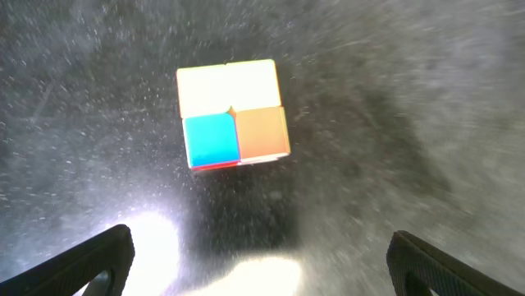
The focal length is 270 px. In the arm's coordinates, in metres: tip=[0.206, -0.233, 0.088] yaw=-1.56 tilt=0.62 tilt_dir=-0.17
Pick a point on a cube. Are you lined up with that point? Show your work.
Cube: at (232, 110)
Spot straight below the gripper: (247, 209)
Offset right in the picture ≈ -0.011 m
Offset up in the picture ≈ 0.057 m
Picture right, in the arm's axes = (cos(yaw), sin(yaw)) = (cos(-1.56), sin(-1.56)) = (0.011, -1.000)
Picture up, in the arm's axes = (-sin(yaw), cos(yaw)) = (1.000, 0.011)
Move = offset right × picture right + offset up × picture up = -0.011 × (0.011, -1.000) + 0.057 × (1.000, 0.011) = (0.057, 0.012) m
Target = tip + move = (0.206, -0.233) + (0.057, 0.012) = (0.263, -0.221) m
Distance to move = √(0.057² + 0.012²) = 0.058 m
Lined up (within 0.02 m)? 0.058 ≥ 0.02, so no
